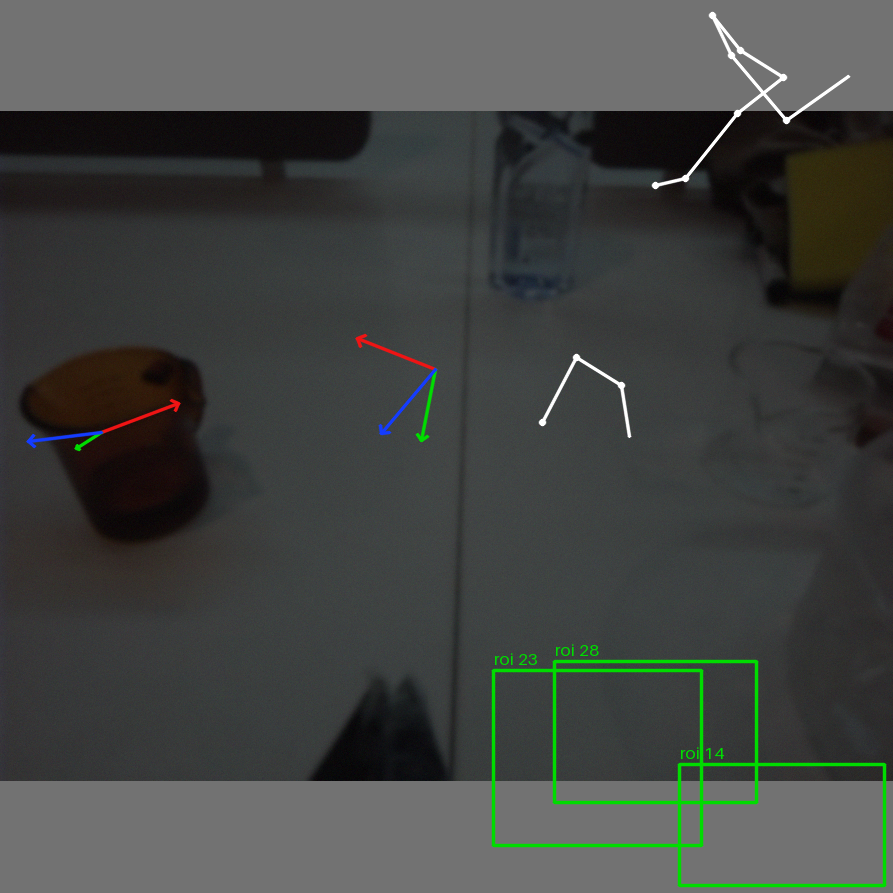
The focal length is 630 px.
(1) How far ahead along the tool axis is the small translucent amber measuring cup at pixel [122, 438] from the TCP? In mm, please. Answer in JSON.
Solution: {"value_mm": 135}
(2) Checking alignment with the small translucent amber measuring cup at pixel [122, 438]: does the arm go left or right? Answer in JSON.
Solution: {"value": "left"}
